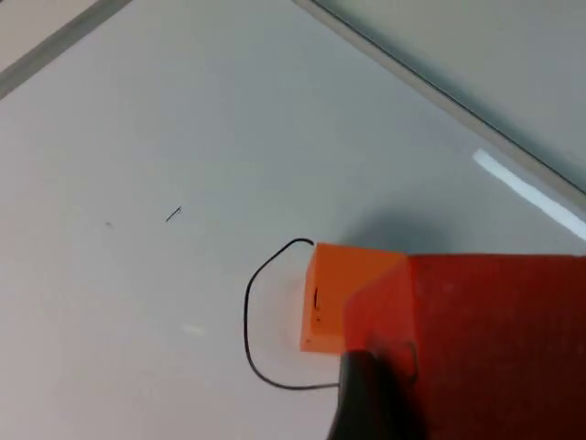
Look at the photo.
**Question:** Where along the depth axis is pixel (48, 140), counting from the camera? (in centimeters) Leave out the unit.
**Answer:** 36

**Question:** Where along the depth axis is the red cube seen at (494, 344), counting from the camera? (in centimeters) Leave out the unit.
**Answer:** 10

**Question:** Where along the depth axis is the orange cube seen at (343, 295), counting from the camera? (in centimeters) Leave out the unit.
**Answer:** 28

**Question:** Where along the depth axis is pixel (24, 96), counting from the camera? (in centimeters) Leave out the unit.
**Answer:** 37

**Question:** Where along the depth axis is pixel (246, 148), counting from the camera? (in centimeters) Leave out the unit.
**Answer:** 37

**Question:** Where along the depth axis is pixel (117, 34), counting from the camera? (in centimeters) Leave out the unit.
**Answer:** 40

